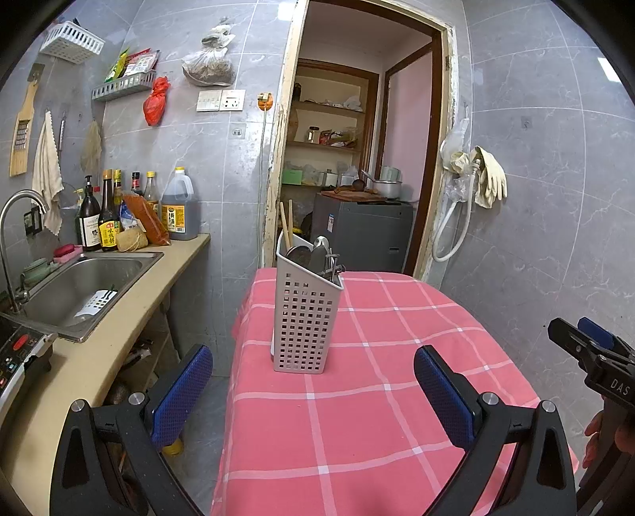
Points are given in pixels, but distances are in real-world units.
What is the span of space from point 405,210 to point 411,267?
16.39 inches

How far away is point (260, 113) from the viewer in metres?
0.701

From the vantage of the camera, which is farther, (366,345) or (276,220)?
(276,220)

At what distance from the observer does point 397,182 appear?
4.659 feet

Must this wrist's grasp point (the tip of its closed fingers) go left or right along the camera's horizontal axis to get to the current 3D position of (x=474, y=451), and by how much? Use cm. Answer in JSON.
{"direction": "right", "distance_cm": 4.4}

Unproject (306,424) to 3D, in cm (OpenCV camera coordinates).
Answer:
(-0.8, 16.3, 23.5)

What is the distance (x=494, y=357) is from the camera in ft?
1.135

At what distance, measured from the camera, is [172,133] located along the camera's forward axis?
0.662 meters

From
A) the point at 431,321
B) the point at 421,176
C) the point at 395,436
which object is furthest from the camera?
the point at 421,176

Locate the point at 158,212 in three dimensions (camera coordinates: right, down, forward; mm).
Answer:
(-555, -229, 730)

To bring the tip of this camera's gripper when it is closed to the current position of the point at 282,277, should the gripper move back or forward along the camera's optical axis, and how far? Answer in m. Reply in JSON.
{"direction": "forward", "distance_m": 0.125}

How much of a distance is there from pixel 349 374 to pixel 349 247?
1.096 meters

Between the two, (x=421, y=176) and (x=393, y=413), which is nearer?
(x=393, y=413)

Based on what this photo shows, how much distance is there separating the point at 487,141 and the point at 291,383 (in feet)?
3.679

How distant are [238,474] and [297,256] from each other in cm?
24.8

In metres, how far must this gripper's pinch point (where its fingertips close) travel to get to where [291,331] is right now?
0.160

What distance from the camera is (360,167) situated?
198.3cm

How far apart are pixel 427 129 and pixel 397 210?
566mm

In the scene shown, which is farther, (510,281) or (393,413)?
(510,281)

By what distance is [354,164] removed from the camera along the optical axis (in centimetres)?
208.1

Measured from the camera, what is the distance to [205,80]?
556mm

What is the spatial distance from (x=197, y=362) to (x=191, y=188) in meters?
0.783

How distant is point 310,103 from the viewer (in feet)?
5.732

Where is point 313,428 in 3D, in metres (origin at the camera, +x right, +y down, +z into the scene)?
(0.000, 0.165, 0.229)

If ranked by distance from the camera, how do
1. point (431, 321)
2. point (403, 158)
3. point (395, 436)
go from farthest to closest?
point (403, 158)
point (431, 321)
point (395, 436)

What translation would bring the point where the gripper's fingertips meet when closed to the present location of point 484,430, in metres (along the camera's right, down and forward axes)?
(0.051, 0.011, -0.082)

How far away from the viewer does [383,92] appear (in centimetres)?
162.9
